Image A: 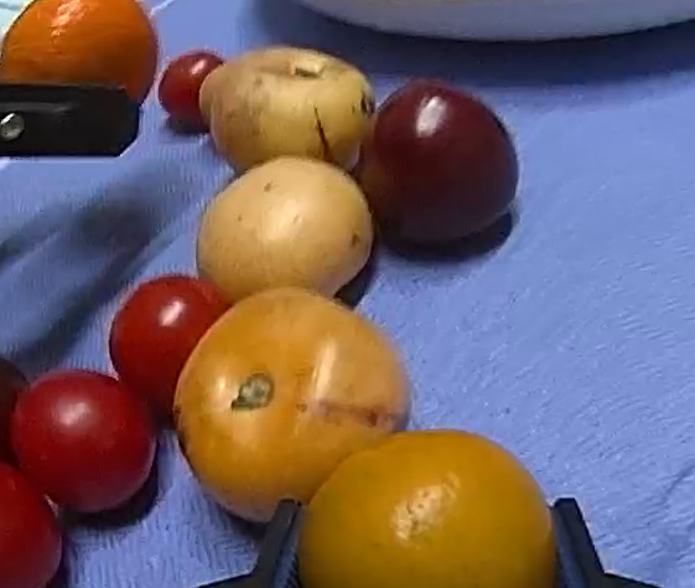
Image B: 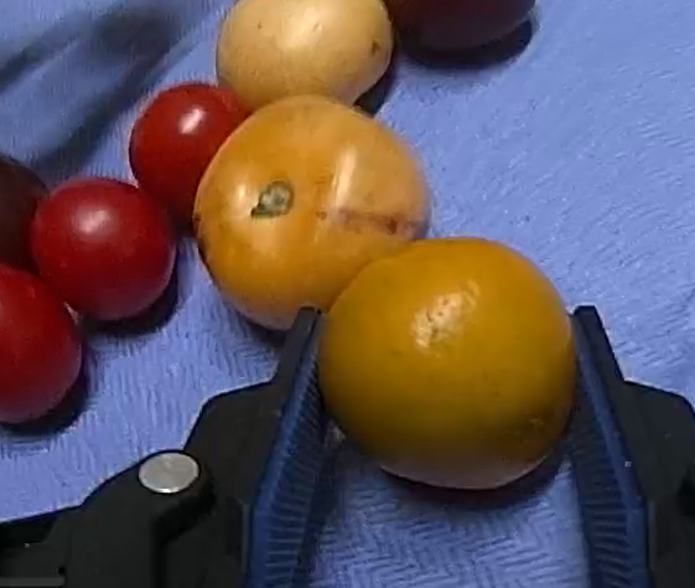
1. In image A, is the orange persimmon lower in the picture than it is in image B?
yes
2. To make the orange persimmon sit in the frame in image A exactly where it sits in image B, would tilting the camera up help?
no
